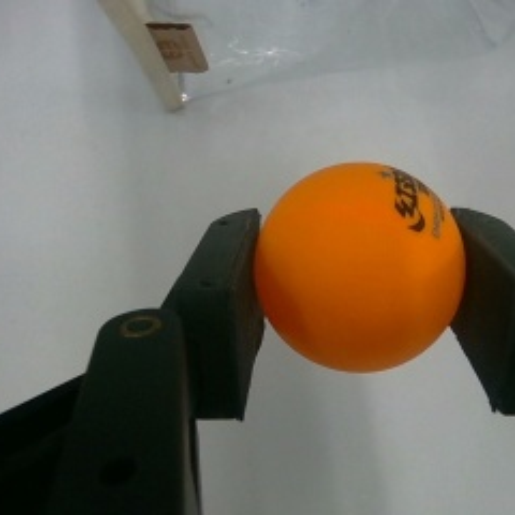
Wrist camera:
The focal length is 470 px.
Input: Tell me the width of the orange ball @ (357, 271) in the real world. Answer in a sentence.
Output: It's about 1.6 inches across.
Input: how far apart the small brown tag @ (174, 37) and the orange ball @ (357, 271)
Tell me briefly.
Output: Estimated: 5.8 inches.
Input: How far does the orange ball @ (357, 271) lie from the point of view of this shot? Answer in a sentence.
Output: I'd say 3.3 inches.
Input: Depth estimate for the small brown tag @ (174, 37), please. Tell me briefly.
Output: Depth: 7.2 inches.
